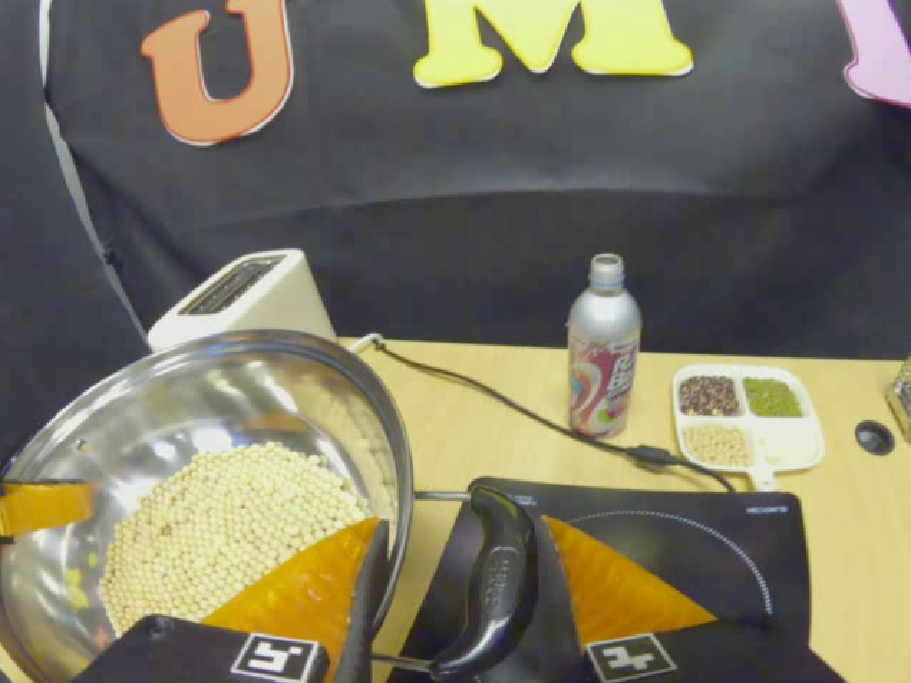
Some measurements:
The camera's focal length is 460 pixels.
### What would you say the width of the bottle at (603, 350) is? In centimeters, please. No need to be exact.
About 6 centimeters, judging by the image.

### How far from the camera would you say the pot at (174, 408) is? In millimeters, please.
The depth is 287 millimeters.

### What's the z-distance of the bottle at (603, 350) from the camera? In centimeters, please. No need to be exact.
37 centimeters or so.

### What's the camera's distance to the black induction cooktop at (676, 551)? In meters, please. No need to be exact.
The depth is 0.27 meters.

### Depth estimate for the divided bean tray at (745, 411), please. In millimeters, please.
Looks like 407 millimeters.

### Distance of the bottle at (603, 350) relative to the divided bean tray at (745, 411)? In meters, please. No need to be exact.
Estimated: 0.20 meters.

